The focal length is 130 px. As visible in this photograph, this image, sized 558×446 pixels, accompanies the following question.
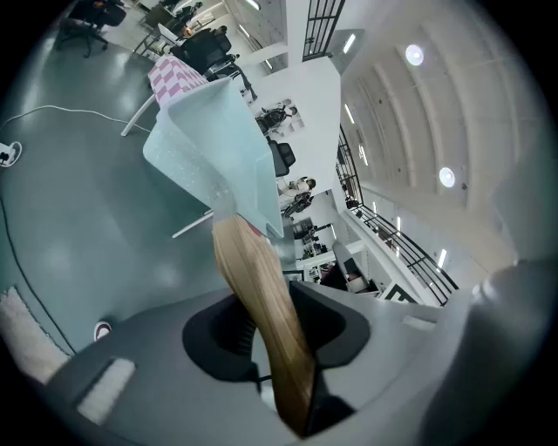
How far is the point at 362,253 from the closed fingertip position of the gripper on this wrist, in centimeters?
518.7

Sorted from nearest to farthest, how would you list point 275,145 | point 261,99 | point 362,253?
point 275,145 → point 261,99 → point 362,253

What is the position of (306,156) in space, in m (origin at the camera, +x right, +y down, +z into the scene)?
(0.932, -1.969, 3.693)

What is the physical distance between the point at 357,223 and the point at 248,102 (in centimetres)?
554.9

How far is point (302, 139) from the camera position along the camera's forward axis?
3461 millimetres

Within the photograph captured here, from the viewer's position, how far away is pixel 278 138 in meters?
3.467

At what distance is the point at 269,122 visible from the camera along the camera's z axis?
2383 mm

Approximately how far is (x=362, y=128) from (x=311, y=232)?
700.7 cm

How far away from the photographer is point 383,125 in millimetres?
4528

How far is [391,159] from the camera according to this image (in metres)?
5.116

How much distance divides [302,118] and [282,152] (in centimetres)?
251.8

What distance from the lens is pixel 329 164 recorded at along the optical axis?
3.791m

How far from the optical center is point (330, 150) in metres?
3.581

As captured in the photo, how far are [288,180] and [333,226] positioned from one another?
4.483m

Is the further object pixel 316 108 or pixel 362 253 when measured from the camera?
pixel 362 253

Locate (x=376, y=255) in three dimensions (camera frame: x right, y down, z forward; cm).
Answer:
(296.6, 102.1, 326.7)

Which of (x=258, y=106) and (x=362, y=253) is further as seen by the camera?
(x=362, y=253)

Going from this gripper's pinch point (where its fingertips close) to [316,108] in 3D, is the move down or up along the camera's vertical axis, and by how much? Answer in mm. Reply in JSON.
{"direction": "up", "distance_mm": 3318}

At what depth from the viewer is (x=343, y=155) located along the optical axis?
16.881 feet

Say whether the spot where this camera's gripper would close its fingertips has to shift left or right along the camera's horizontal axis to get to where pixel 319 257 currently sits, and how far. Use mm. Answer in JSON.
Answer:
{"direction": "right", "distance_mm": 1458}

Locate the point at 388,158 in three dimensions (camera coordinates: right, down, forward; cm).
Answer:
(596.4, -335.0, 530.0)

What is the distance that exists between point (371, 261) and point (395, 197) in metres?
4.049

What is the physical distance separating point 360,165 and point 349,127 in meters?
2.447

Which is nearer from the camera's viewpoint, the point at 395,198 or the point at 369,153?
the point at 395,198

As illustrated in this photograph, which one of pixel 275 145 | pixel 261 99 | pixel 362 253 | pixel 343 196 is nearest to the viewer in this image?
pixel 275 145

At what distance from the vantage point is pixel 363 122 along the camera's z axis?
5.670 meters

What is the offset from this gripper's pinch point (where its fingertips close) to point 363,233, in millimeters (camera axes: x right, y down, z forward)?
(3152, 375, 4127)
